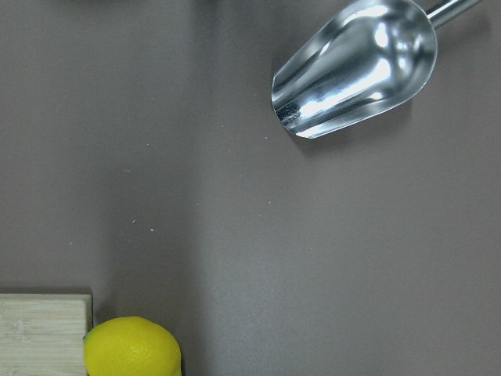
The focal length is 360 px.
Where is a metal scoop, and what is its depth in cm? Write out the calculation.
Pixel: (352, 66)
Edges: (336, 15), (413, 97)
Apparent size = √((413 − 336)² + (97 − 15)²) = 112 px
Real size ≈ 9.9 cm
Depth = focal length × real size / apparent size = 360 × 9.9 / 112 = 31.8 cm
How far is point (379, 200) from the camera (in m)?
0.356
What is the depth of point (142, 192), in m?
0.351
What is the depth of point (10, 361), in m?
0.336
